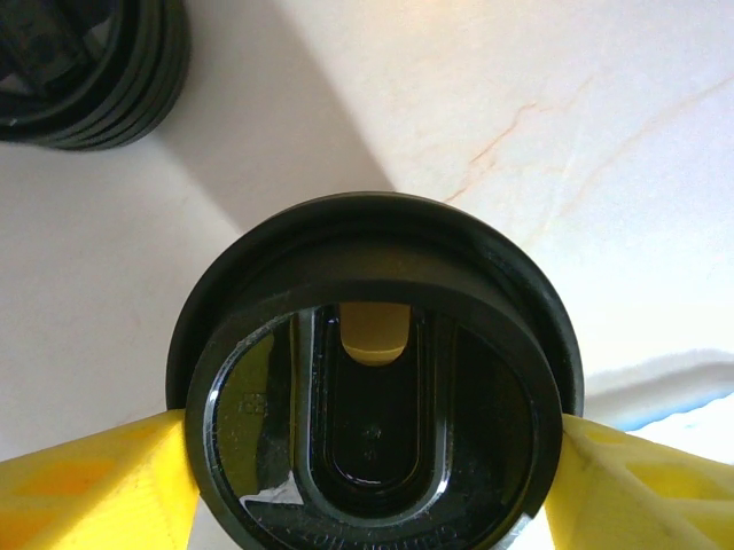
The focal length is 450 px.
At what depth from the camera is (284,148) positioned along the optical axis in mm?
195

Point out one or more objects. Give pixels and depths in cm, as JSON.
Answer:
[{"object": "round black lid", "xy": [373, 378], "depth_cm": 9.6}]

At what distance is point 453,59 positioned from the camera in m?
0.188

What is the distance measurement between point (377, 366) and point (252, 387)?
0.026 metres

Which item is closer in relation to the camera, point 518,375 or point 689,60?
point 518,375

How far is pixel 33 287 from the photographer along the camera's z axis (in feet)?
0.677

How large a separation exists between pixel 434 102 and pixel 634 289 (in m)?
0.124

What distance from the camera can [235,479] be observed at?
0.090m

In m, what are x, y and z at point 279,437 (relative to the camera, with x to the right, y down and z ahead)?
(-0.017, 0.033, 0.090)

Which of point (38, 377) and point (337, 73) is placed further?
point (38, 377)

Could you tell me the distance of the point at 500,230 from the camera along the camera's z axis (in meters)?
0.200

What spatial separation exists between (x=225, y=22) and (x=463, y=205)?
0.127 meters

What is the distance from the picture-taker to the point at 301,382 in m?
0.088

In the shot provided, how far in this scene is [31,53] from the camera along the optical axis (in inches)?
5.56

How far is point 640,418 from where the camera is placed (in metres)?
0.215

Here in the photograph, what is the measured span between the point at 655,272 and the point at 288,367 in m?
0.188

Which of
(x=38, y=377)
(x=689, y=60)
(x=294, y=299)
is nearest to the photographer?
(x=294, y=299)

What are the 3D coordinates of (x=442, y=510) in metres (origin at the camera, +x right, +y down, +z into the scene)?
(0.016, 0.048, 0.091)
